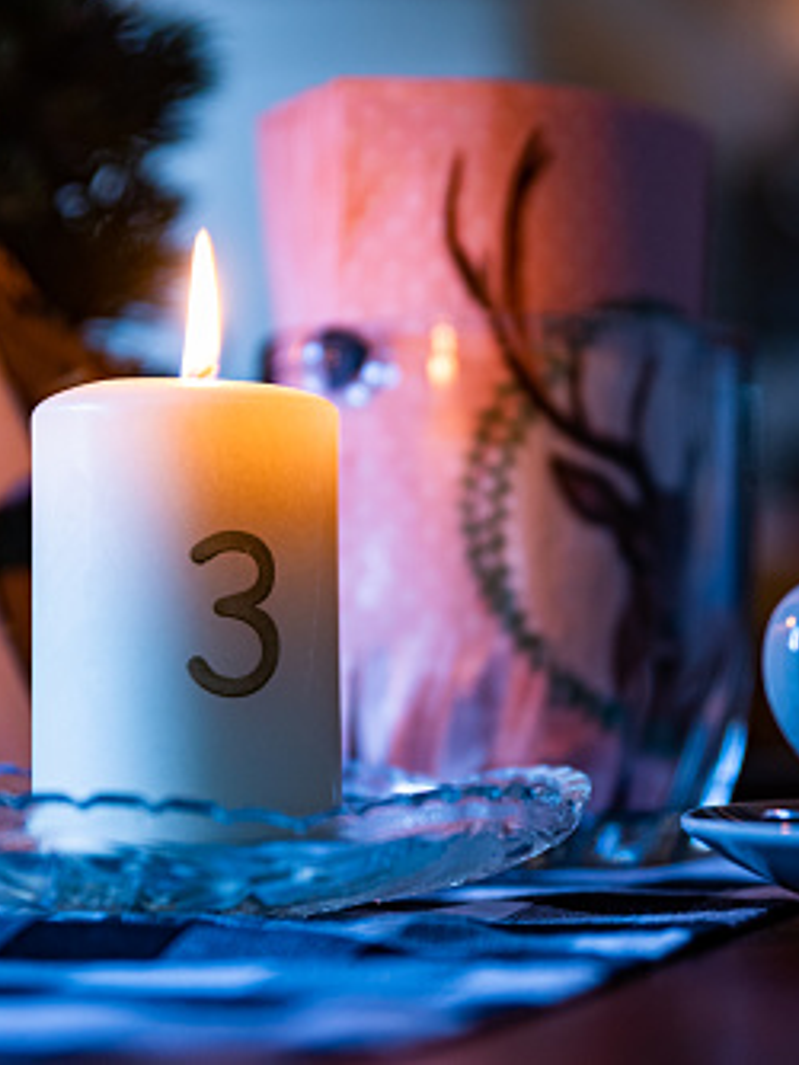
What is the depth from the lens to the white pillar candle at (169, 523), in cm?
47.6
